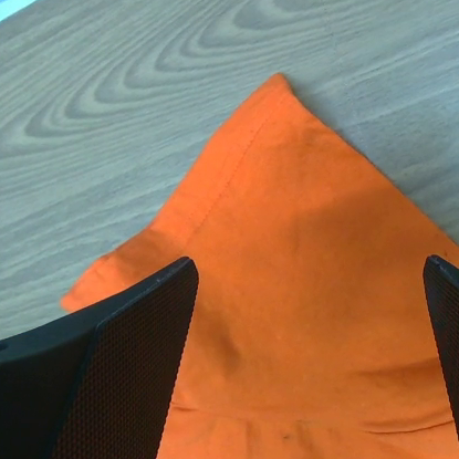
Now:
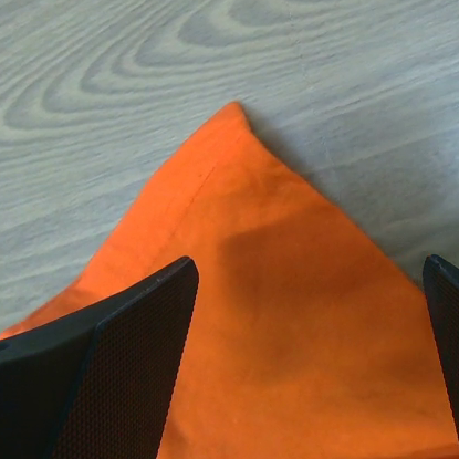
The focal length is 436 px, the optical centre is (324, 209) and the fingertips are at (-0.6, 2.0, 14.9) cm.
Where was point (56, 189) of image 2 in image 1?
[135, 151]
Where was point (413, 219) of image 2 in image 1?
[425, 163]
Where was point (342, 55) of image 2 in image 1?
[365, 32]
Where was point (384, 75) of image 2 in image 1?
[400, 46]
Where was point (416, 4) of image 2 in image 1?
out of view
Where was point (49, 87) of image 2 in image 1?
[130, 69]
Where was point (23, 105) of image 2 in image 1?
[109, 84]
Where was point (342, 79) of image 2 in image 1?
[365, 51]
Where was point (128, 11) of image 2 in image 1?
[193, 4]
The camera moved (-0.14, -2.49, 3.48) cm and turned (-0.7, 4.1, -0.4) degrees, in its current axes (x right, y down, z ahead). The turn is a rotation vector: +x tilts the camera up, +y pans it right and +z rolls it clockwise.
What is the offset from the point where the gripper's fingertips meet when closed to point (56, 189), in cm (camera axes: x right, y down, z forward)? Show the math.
Same point in image 1: (135, 151)
Lens distortion: small
Corrected for the turn = (135, 151) rotated by (0.7, -4.1, 0.4) degrees = (97, 142)
Disparity in y = 142 − 189 = -47 px
Pixels from centre = 142 − 209 = -67 px
Depth = (focal length × move down − pixels from centre × move ahead) / disparity = (436 × (-2.49) − (-67) × 3.48) / (-47) = (-1085.64 − (-233.16)) / (-47) = -852.48 / (-47) = 18.1 cm
Right of the camera = (x − centre x) × depth / focal length = (56 − 324) × 18.1 / 436 = -11.1 cm
Down from the camera = (y − centre y) × depth / focal length = (189 − 209) × 18.1 / 436 = -0.8 cm
Offset = (right, down, depth) − fingertips = (-11.1, -0.8, 18.1) − (-0.6, 2.0, 14.9) = (-10.5, -2.8, 3.2) cm
Is that point where the fingertips would close? no
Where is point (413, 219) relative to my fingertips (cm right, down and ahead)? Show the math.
Same point in image 1: (425, 163)
Lens distortion: small
Corrected for the turn = (425, 163) rotated by (0.7, -4.1, 0.4) degrees = (393, 159)
Disparity in y = 159 − 219 = -60 px
Pixels from centre = 159 − 209 = -50 px
Depth = (focal length × move down − pixels from centre × move ahead) / disparity = (436 × (-2.49) − (-50) × 3.48) / (-60) = (-1085.64 − (-174)) / (-60) = -911.64 / (-60) = 15.2 cm
Right of the camera = (x − centre x) × depth / focal length = (413 − 324) × 15.2 / 436 = 3.1 cm
Down from the camera = (y − centre y) × depth / focal length = (219 − 209) × 15.2 / 436 = 0.3 cm
Offset = (right, down, depth) − fingertips = (3.1, 0.3, 15.2) − (-0.6, 2.0, 14.9) = (3.7, -1.7, 0.3) cm
Is that point where the fingertips would close? maybe
